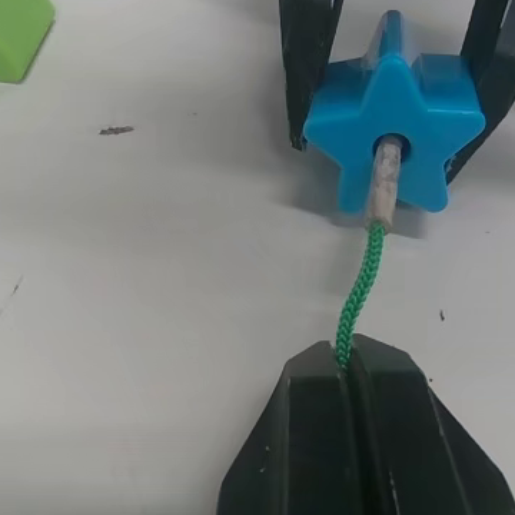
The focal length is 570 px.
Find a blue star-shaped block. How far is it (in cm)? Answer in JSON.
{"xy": [399, 92], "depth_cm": 9.6}
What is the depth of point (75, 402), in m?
0.09
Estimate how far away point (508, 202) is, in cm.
12.4
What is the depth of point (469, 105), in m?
0.10
